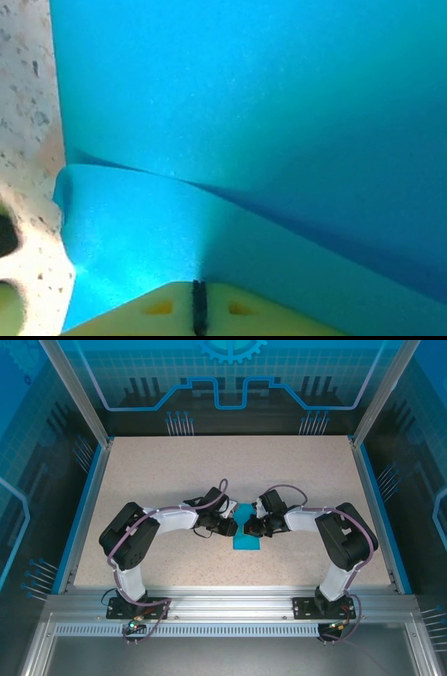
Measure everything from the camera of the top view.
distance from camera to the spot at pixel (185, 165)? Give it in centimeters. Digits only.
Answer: 8.8
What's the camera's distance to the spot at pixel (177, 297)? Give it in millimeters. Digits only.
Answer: 85
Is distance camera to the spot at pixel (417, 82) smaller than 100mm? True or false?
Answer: true
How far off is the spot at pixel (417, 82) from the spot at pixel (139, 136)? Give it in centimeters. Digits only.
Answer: 5.1
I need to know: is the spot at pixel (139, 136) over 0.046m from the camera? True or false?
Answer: true
